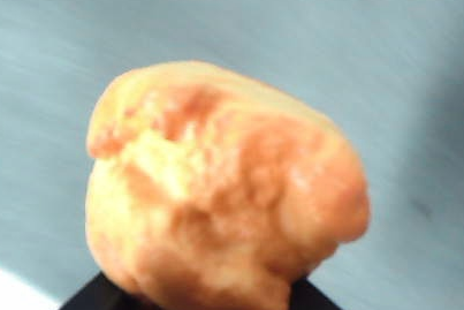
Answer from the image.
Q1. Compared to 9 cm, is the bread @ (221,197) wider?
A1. no

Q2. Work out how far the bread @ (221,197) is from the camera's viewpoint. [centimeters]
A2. around 8 cm

